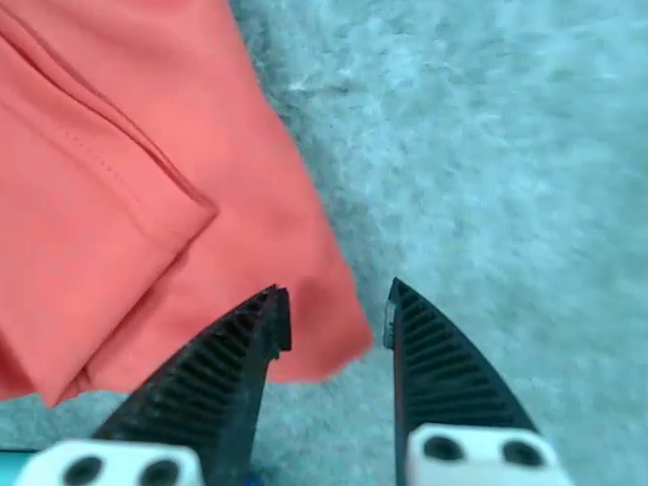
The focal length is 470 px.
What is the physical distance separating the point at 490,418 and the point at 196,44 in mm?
115

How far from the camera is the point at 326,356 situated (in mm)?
165

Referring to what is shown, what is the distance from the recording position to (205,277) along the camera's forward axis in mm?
150

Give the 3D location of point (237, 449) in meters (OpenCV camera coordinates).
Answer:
(-0.017, 0.040, 0.092)

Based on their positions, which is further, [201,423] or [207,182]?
[207,182]

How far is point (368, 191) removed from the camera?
0.148 m

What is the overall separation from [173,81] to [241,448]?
0.099m

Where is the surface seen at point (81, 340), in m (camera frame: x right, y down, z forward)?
(-0.082, 0.033, 0.159)

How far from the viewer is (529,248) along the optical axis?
153 mm

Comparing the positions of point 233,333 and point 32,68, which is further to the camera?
point 32,68

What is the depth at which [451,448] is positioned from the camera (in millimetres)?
78

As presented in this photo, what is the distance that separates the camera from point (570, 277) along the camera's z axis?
157mm

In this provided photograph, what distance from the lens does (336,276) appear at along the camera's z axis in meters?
0.149

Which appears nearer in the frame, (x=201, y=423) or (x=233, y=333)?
(x=201, y=423)

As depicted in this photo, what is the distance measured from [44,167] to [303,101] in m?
0.083

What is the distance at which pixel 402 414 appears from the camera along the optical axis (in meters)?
0.088

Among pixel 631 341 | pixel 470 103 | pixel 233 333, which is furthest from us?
pixel 631 341

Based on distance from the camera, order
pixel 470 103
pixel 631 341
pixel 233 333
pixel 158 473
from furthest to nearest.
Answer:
pixel 631 341, pixel 470 103, pixel 233 333, pixel 158 473

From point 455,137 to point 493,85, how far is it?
1.7 cm

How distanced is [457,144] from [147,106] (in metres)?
0.092

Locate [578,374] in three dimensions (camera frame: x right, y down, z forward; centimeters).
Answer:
(9.5, 4.9, 17.6)

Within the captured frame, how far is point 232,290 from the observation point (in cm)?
15.0

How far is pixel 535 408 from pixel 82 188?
0.182m
